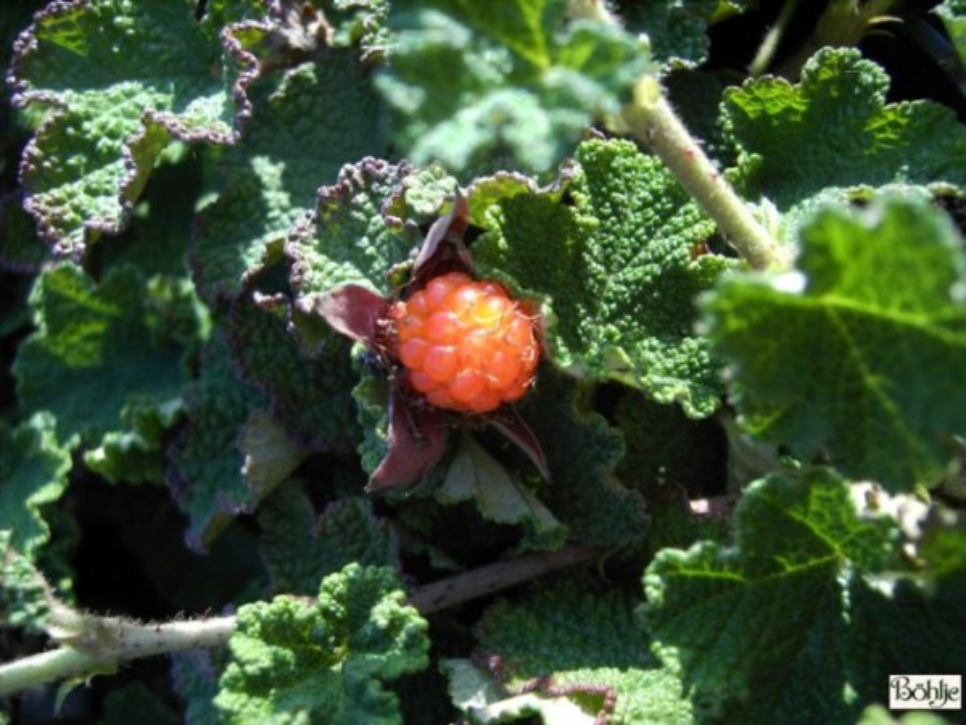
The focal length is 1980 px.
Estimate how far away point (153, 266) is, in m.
0.201
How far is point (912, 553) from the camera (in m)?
0.147
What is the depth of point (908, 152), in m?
0.162
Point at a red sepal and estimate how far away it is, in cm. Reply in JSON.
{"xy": [409, 443], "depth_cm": 15.7}
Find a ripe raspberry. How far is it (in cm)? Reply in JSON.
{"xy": [466, 343], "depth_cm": 15.1}
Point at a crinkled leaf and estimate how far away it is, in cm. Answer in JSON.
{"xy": [615, 274], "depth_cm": 16.3}
